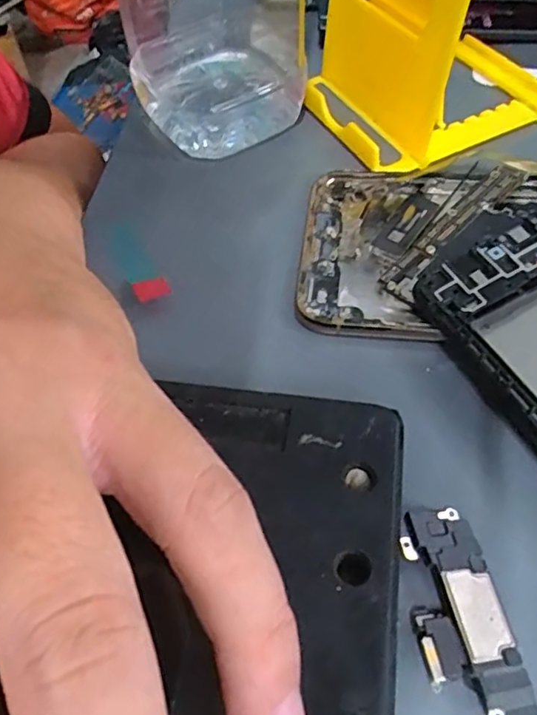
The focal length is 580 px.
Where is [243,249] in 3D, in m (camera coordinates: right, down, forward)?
(-0.008, -0.037, 0.196)

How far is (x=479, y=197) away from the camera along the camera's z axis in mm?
188

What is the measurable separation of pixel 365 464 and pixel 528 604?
1.83 inches

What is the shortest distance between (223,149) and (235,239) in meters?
0.046

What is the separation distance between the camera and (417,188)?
0.656 ft

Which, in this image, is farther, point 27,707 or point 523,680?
point 523,680

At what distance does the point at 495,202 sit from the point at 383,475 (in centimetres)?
10.4

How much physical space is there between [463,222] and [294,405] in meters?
0.087

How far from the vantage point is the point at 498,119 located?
220mm

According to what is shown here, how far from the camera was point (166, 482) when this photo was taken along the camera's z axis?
96mm

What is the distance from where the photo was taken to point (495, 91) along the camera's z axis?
0.777 ft

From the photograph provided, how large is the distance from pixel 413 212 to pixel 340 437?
0.094m

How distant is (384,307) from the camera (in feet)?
0.575

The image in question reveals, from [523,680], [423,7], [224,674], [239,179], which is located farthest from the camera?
[239,179]

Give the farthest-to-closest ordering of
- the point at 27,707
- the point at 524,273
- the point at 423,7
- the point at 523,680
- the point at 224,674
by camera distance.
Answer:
the point at 423,7 > the point at 524,273 > the point at 523,680 > the point at 224,674 > the point at 27,707

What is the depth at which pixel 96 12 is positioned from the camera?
1.581 m

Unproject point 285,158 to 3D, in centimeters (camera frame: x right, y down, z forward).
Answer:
(0.7, -7.6, 22.2)

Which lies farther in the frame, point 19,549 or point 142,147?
point 142,147

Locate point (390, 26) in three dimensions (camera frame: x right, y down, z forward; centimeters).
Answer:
(4.2, -11.4, 20.0)

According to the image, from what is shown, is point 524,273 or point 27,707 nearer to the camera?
point 27,707

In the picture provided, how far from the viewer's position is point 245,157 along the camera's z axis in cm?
22.3

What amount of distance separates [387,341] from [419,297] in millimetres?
15

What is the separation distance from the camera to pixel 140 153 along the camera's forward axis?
23.0cm
